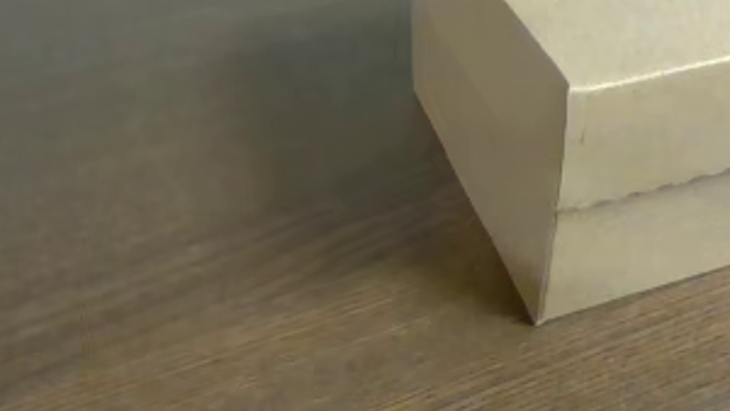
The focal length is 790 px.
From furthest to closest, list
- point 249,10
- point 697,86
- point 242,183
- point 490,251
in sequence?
point 249,10, point 242,183, point 490,251, point 697,86

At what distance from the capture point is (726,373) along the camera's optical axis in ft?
0.823

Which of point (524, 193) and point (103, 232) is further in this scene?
point (103, 232)

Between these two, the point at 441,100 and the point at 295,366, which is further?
the point at 441,100

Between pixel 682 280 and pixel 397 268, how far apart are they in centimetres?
10.1

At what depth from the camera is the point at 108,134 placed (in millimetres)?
349

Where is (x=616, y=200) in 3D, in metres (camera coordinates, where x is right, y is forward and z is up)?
(0.073, 0.227, 0.002)

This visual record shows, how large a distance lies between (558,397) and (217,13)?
10.36 inches

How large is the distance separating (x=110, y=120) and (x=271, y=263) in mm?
116

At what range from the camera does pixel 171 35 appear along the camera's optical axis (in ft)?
1.300

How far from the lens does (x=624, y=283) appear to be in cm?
26.4

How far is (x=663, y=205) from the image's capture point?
234mm

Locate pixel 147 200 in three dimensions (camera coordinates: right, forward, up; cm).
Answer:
(-8.7, 31.9, 0.2)

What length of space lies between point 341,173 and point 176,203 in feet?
0.219

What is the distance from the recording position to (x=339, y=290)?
11.17 inches

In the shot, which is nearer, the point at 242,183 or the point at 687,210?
the point at 687,210

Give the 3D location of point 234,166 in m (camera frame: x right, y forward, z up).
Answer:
(-0.054, 0.329, 0.016)

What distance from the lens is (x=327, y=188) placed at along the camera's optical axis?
1.043 ft

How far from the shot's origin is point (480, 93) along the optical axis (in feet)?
0.846

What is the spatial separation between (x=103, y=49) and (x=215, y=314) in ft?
0.584

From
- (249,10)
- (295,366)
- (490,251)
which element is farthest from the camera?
(249,10)

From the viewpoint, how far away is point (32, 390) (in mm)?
265

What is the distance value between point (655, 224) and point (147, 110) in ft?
0.741
